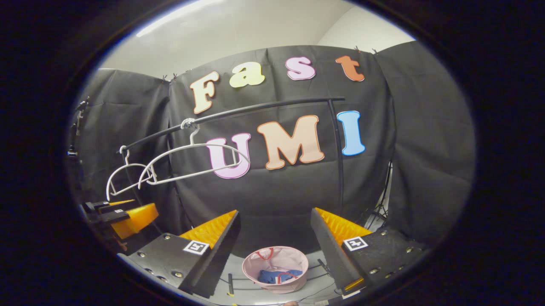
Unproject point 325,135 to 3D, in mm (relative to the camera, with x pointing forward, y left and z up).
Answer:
(741, -302, 136)

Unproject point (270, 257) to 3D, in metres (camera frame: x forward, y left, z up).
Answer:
(0.662, 0.021, -0.758)

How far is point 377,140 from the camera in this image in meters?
0.69

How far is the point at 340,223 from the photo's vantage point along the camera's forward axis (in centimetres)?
10.4

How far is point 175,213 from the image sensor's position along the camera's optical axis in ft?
2.45

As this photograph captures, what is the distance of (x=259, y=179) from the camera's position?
81.6 cm

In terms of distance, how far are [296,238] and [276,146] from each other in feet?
2.56

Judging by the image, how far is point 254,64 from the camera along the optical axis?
0.75 metres

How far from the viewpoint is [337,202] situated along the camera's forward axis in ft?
2.52

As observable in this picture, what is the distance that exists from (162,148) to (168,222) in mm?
623

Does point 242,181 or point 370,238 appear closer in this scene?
point 370,238

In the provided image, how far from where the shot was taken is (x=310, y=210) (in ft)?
2.61

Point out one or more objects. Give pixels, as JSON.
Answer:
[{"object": "pink laundry hamper", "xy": [276, 269]}]

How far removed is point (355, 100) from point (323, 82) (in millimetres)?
242

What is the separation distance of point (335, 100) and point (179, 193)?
1.19 meters

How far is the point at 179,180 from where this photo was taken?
0.84 meters

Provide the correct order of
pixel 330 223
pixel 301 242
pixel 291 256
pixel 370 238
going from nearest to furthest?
1. pixel 370 238
2. pixel 330 223
3. pixel 291 256
4. pixel 301 242

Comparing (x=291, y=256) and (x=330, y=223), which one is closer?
(x=330, y=223)
